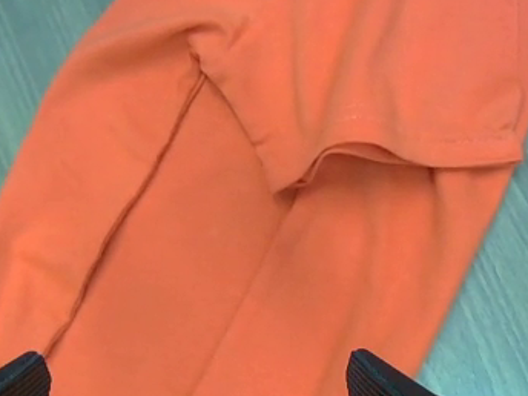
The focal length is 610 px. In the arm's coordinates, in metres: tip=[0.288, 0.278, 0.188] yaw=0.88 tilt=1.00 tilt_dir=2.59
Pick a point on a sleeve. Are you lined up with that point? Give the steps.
Sleeve: at (109, 114)
Where the gripper would land if lowered straight down: (276, 360)
Gap right in the image ≈ -0.090 m
Gap up in the image ≈ 0.139 m
Image right, in the arm's axes = (cos(yaw), sin(yaw)) = (cos(0.88), sin(0.88)) = (0.637, 0.771)
Image up, in the arm's axes = (-sin(yaw), cos(yaw)) = (-0.771, 0.637)
Move = gap right × image right + gap up × image up = -0.090 × (0.637, 0.771) + 0.139 × (-0.771, 0.637) = (-0.164, 0.019) m
Goal = tip + move = (0.288, 0.278) + (-0.164, 0.019) = (0.124, 0.297) m
Length of the move = √((-0.164)² + 0.019²) = 0.165 m
Lined up (within 0.02 m)? 0.165 ≥ 0.02, so no
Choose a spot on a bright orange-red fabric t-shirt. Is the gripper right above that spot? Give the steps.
Bright orange-red fabric t-shirt: at (260, 177)
Where the gripper would land if lowered straight down: (276, 360)
Gap right in the image ≈ -0.005 m
Gap up in the image ≈ 0.096 m
Image right, in the arm's axes = (cos(yaw), sin(yaw)) = (cos(0.88), sin(0.88)) = (0.637, 0.771)
Image up, in the arm's axes = (-sin(yaw), cos(yaw)) = (-0.771, 0.637)
Move = gap right × image right + gap up × image up = -0.005 × (0.637, 0.771) + 0.096 × (-0.771, 0.637) = (-0.077, 0.057) m
Goal = tip + move = (0.288, 0.278) + (-0.077, 0.057) = (0.211, 0.335) m
Length of the move = √((-0.077)² + 0.057²) = 0.096 m
Lined up (within 0.02 m)? 0.096 ≥ 0.02, so no
